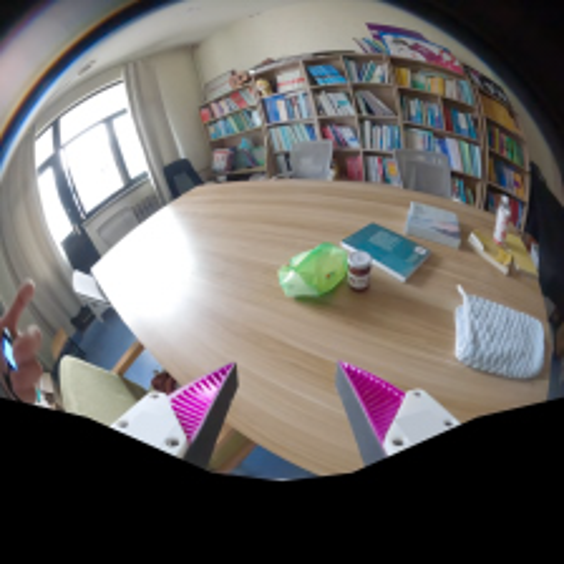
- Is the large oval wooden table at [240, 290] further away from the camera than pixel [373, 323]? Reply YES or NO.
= YES
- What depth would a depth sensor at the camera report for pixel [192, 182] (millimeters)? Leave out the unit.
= 2267
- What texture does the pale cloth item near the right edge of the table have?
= It has a quilted, bumpy texture.
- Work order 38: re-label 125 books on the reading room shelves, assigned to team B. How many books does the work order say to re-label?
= 125 books
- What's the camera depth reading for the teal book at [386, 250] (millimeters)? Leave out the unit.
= 614
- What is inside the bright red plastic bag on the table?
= The plastic bag on the table is green, not red.
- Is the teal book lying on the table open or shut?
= Shut
